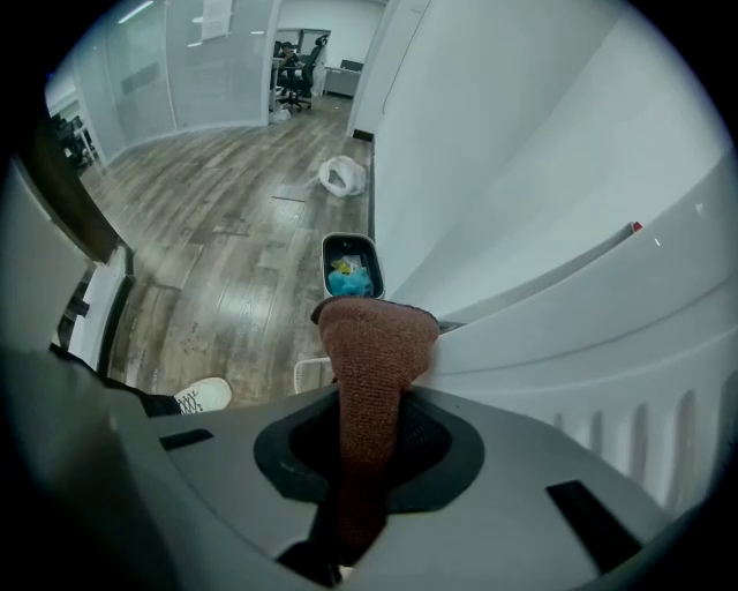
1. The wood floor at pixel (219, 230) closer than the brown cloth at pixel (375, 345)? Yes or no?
No.
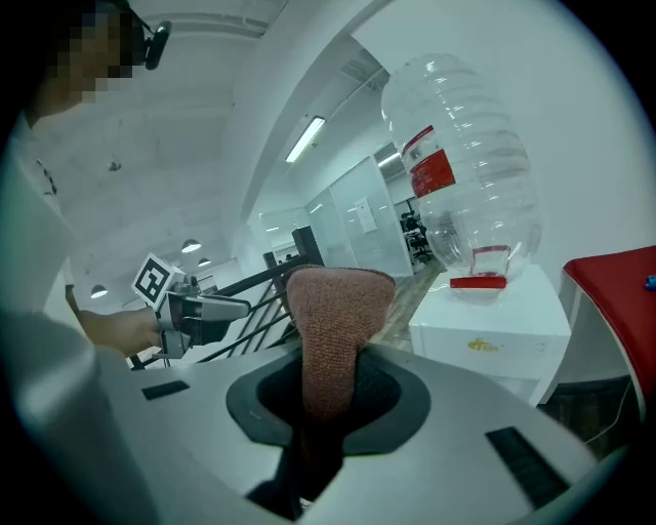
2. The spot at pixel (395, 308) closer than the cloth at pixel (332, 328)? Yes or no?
No.
